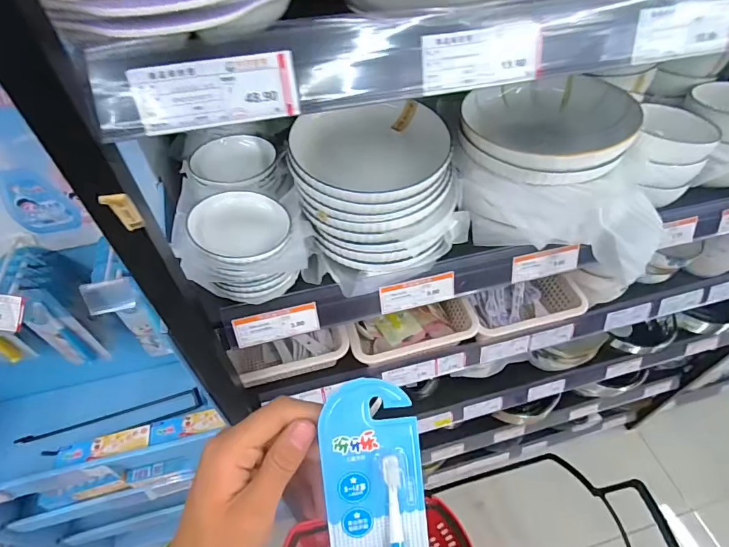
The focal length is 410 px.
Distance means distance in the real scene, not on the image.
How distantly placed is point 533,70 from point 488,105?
0.840 ft

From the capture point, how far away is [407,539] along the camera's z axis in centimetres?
27.7

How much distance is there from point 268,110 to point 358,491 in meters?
0.26

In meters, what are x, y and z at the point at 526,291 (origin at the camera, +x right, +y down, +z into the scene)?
(0.290, 0.032, 0.741)

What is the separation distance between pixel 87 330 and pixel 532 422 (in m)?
1.07

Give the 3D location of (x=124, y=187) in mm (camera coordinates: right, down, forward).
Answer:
(-175, -63, 302)

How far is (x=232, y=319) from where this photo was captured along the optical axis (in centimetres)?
46.4

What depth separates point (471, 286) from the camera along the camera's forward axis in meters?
0.52

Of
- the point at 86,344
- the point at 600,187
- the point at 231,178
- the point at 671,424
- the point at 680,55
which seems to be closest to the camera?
the point at 680,55

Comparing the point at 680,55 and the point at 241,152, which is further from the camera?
the point at 241,152

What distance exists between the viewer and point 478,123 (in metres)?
0.54

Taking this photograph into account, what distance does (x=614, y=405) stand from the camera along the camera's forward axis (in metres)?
1.30

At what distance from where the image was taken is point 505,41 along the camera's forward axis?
304mm

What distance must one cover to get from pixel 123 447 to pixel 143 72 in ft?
2.31

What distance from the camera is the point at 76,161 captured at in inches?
10.53

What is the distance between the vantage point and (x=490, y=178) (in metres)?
0.48

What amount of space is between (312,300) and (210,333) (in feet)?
0.39

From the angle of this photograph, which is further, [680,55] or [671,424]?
[671,424]

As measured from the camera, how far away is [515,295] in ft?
2.41

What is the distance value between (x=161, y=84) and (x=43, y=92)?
2.44 inches

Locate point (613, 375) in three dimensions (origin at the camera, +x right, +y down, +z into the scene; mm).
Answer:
(602, 245, 1002)

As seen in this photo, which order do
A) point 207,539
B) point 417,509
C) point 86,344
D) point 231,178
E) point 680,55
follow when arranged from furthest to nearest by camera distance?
1. point 86,344
2. point 231,178
3. point 680,55
4. point 417,509
5. point 207,539
